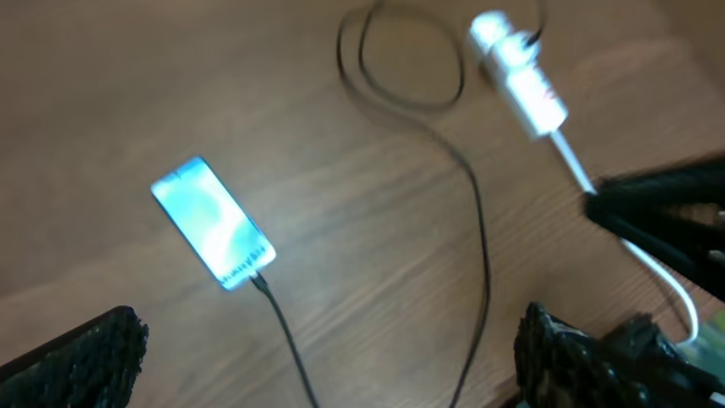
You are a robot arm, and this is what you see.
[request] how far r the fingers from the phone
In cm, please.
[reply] roughly 40.8cm
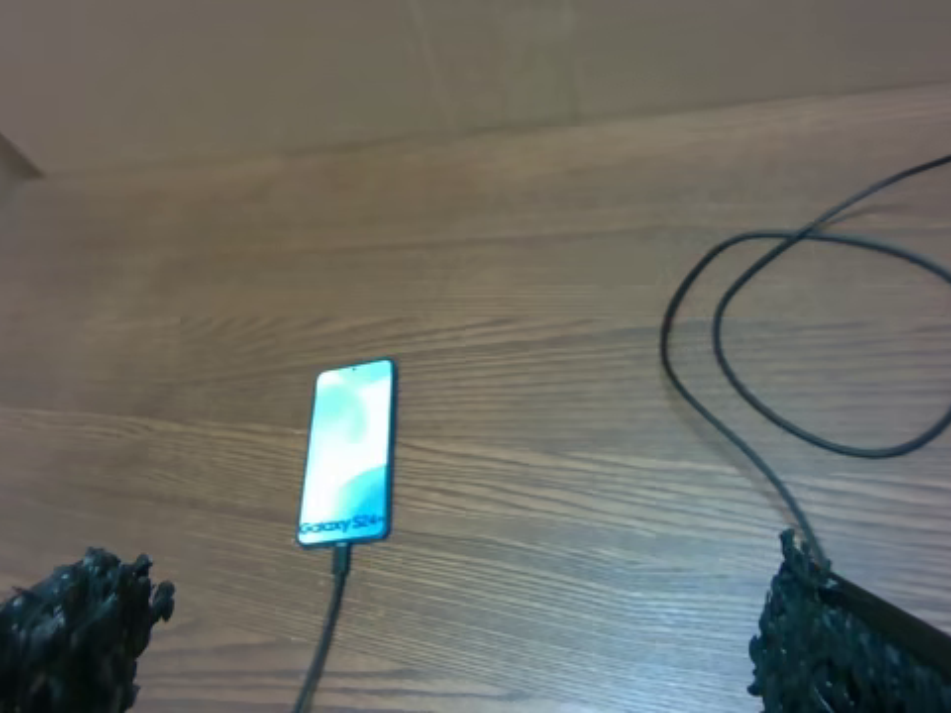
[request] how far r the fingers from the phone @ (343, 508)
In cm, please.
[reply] roughly 42.3cm
